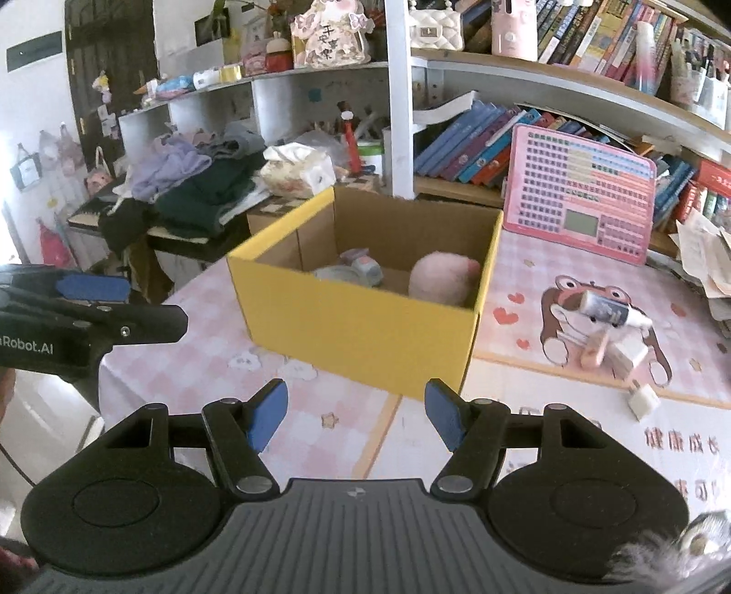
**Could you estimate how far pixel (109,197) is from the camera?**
Estimated at 93.9 cm.

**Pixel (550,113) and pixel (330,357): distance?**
About 64.3 cm apart.

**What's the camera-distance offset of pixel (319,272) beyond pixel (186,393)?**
Pixel (319,272) sits 8.8 cm further back.

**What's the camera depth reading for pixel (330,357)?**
I'd say 33.5 cm.

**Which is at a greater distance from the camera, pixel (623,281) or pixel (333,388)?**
It's pixel (623,281).

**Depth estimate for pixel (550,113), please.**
It's about 53.0 cm away.

